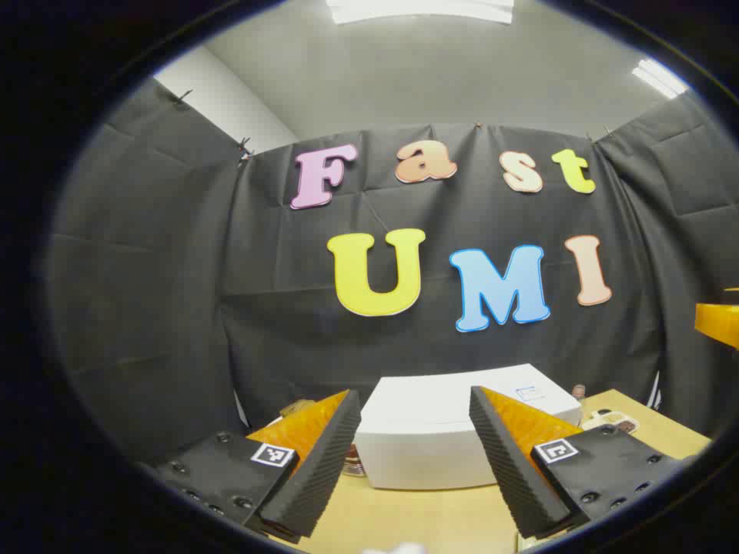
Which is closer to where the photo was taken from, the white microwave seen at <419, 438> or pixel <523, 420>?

pixel <523, 420>

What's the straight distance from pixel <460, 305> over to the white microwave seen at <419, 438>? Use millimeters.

534 mm

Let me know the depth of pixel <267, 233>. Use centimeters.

93.7 cm

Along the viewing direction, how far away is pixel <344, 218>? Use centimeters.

91.3 cm

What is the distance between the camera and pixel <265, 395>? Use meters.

0.814 m

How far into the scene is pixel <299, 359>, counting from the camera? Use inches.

32.3 in

